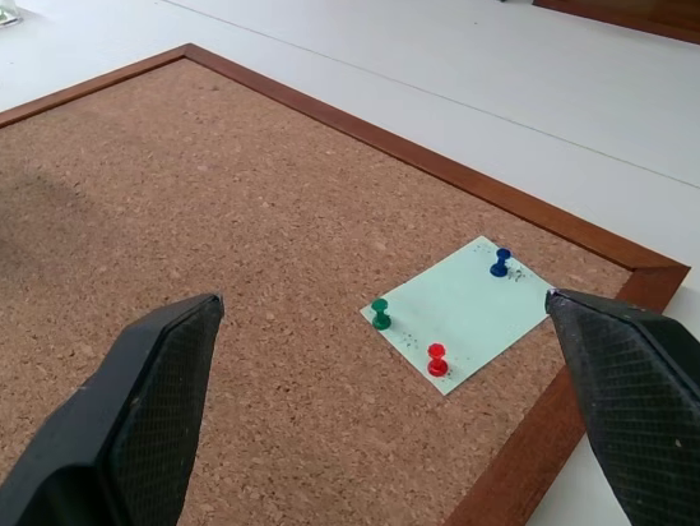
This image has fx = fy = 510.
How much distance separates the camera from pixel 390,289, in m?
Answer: Approximately 0.219 m.
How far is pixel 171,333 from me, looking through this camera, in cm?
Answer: About 7.8 cm from the camera.
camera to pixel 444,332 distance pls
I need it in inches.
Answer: About 7.9 in.
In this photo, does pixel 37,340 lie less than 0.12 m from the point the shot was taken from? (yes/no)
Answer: no
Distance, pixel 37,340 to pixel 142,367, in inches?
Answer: About 6.5 in apart.
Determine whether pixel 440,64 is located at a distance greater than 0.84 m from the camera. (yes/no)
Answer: no
